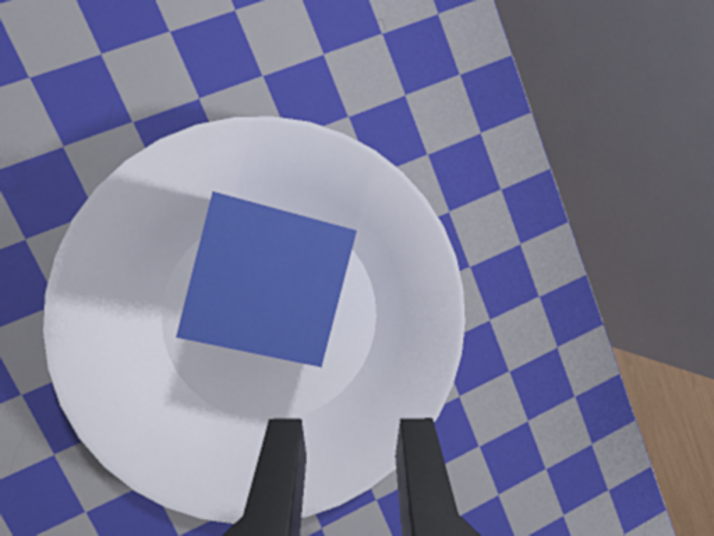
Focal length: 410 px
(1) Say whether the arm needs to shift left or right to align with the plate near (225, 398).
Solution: Left, judging by the image.
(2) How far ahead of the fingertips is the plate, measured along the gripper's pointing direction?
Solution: 6.3 cm forward.
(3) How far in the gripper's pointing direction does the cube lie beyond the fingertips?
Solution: 5.7 cm along the approach axis.
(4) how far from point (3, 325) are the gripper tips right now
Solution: That's about 18.2 cm.
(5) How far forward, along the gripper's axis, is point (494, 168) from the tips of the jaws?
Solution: Around 15.3 cm forward.
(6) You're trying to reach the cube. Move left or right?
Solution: Going by the photo, left.
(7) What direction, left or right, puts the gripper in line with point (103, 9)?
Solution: Left, judging by the image.
